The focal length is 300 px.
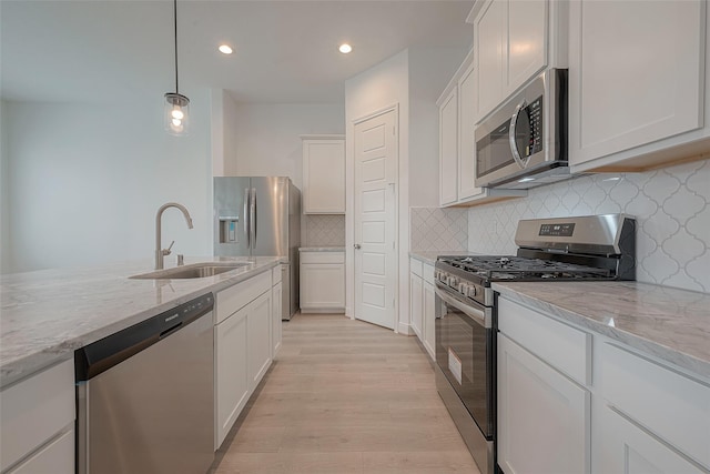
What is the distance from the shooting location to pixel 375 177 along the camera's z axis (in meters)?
3.66

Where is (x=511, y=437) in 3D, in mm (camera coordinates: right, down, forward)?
(607, 777, 1172)

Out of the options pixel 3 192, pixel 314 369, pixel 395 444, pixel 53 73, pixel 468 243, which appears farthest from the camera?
pixel 3 192

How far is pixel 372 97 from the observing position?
375 cm

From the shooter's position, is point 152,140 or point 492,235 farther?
point 152,140

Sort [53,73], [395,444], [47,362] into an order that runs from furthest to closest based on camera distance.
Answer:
[53,73]
[395,444]
[47,362]

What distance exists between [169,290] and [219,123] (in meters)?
3.84

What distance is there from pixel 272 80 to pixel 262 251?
2310 millimetres

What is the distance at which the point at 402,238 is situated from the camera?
11.1 feet

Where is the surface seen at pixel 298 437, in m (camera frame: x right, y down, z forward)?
(-0.31, 1.10, 1.66)

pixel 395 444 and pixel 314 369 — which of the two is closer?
pixel 395 444

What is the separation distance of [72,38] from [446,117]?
403 centimetres

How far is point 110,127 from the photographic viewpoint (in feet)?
15.9

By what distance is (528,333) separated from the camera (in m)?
1.05

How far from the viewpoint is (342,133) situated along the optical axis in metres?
4.84

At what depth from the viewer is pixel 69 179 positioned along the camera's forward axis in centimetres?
484

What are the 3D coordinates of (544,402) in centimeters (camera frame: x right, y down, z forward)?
(61, 53, 97)

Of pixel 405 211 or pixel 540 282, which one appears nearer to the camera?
pixel 540 282

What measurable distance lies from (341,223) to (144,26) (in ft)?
10.4

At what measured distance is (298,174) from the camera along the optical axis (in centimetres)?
483

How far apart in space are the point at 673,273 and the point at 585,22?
38.5 inches

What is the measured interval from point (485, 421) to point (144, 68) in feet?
16.5

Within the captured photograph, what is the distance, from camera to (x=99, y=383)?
28.4 inches
